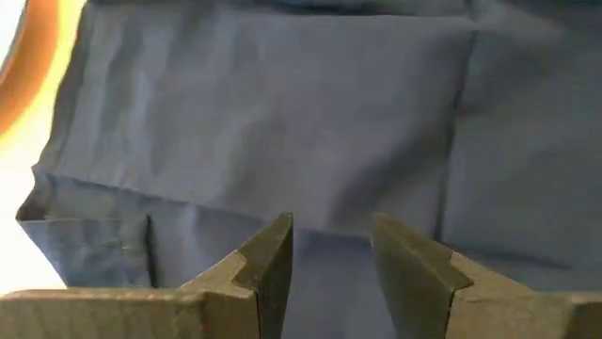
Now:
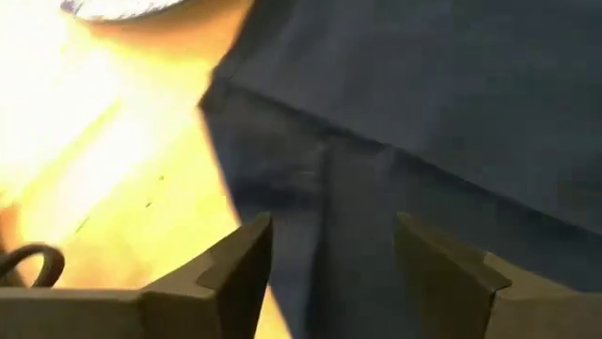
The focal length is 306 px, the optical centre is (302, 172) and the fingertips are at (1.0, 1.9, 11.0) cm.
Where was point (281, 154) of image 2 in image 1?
[102, 237]
